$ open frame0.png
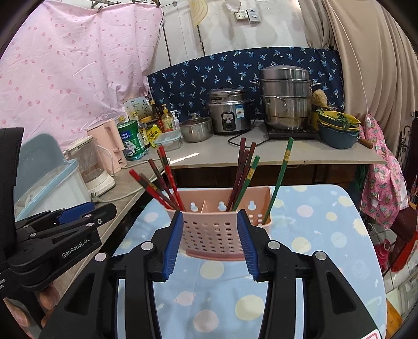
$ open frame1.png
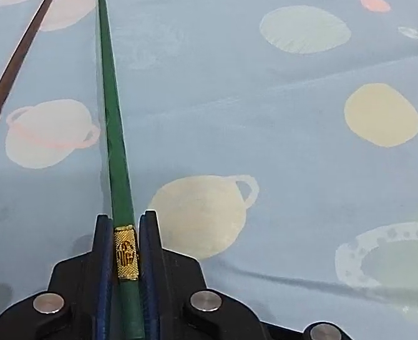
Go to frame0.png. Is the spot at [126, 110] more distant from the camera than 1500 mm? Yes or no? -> No
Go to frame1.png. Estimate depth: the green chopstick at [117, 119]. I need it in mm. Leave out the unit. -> 158
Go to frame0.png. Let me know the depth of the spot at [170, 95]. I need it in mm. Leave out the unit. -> 1138
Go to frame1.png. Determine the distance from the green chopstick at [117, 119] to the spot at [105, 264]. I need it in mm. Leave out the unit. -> 78
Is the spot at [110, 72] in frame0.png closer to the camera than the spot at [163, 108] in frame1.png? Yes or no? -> No
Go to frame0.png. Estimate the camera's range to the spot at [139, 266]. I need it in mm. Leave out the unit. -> 61
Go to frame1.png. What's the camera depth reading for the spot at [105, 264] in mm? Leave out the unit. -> 96
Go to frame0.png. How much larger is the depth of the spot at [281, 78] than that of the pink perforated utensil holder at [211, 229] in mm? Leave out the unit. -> 320
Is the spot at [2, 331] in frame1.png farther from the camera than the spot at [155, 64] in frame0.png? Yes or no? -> No
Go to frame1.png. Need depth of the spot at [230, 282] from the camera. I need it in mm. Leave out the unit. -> 119
